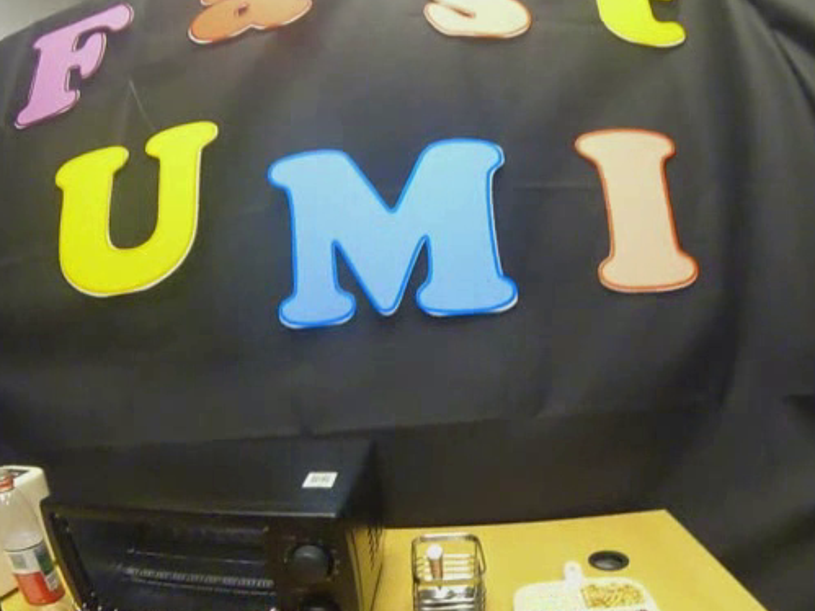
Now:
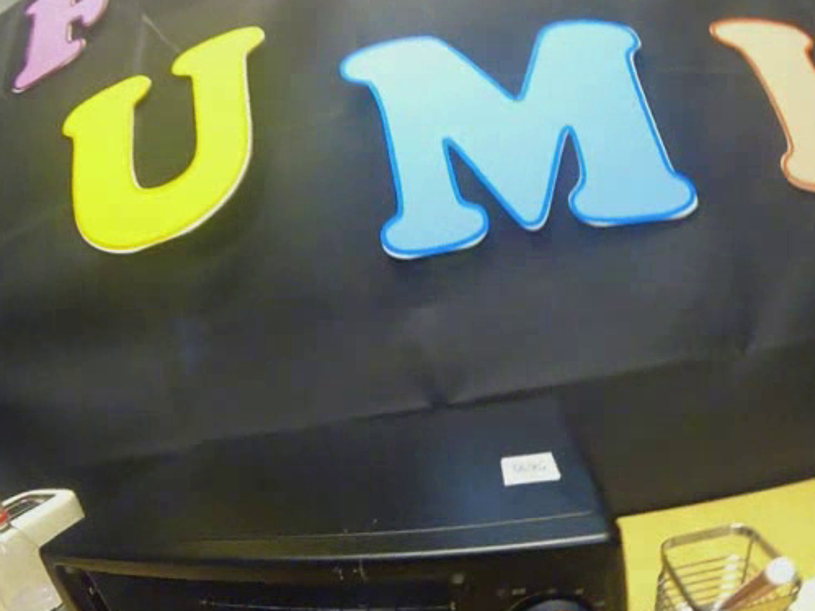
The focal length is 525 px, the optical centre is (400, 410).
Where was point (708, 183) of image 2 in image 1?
[531, 283]
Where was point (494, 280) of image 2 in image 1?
[355, 348]
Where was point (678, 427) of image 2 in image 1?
[478, 464]
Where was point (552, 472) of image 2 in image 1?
[329, 483]
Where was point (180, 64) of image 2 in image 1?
[152, 144]
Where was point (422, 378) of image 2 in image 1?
[294, 413]
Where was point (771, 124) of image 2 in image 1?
[601, 232]
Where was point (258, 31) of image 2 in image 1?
[214, 127]
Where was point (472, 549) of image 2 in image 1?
[270, 513]
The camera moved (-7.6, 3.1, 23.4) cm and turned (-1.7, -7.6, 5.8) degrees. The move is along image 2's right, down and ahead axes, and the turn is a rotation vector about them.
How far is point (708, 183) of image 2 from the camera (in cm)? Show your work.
In image 1: (531, 283)
Lens distortion: too large to triangulate
Depth ≈ 44.6 cm
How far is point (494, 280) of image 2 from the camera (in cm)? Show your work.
In image 1: (355, 348)
Lens distortion: too large to triangulate
Depth ≈ 51.3 cm
